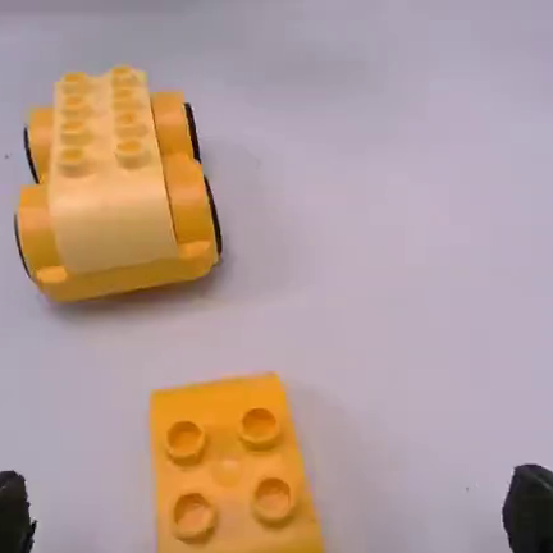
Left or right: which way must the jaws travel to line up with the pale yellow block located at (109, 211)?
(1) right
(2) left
(2)
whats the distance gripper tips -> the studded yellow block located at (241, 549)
1.1 centimetres.
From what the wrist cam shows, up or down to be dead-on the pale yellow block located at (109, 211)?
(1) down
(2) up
(2)
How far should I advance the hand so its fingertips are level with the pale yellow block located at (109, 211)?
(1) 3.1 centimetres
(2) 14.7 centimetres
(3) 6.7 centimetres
(3)
